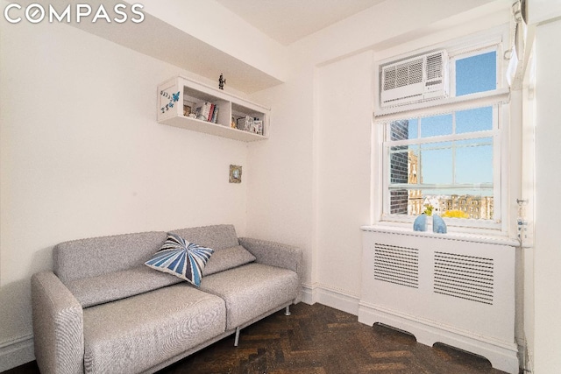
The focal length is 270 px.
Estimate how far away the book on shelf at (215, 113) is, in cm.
290.4
